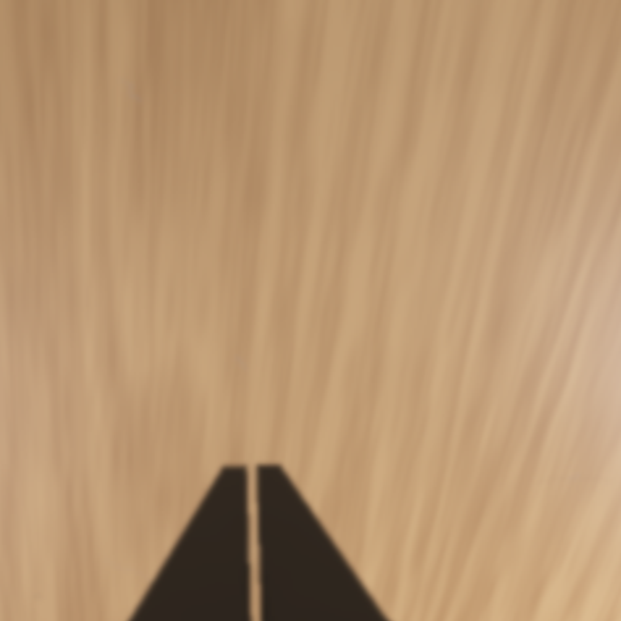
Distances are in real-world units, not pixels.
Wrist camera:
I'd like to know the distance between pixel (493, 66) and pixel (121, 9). approx. 3.2 in
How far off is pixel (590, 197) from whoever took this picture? approx. 8.4 in
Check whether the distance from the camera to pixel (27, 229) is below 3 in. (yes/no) no
